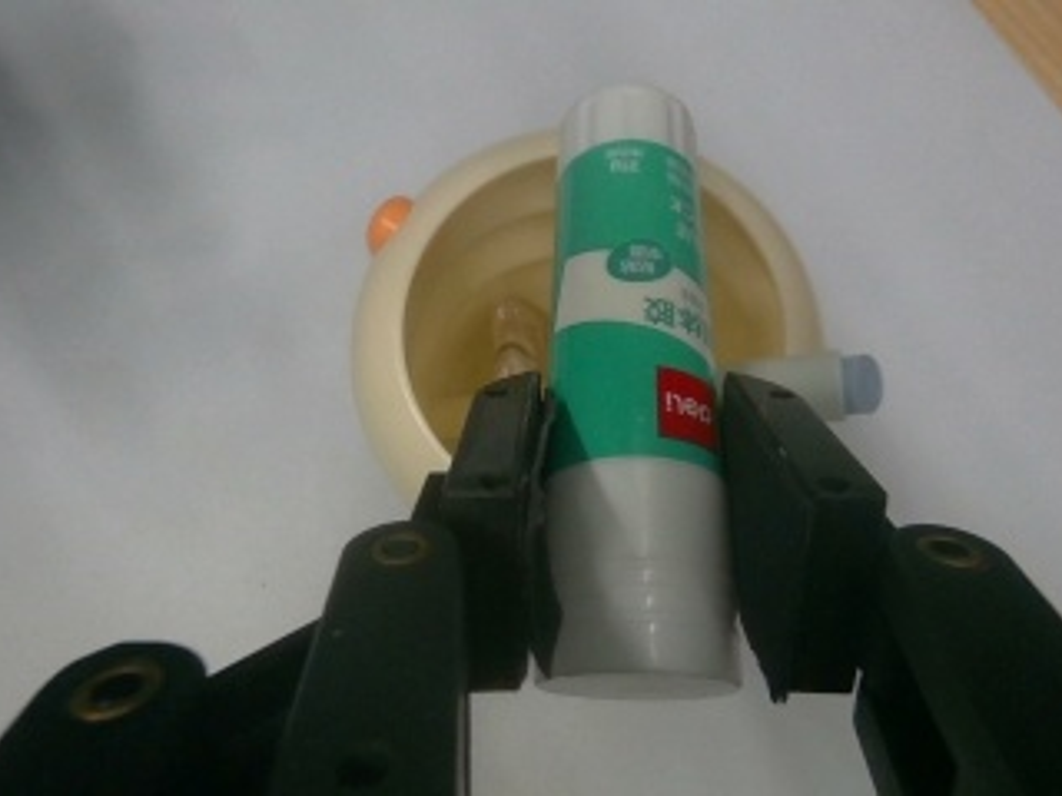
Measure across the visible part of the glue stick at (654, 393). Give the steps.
Real size ≈ 1.9 cm
Endpoints: (555, 393), (711, 393)
Size in pixels = 711 - 555 = 156 px
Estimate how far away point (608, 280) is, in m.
0.090
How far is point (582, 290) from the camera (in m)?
0.091
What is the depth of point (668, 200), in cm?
9.7
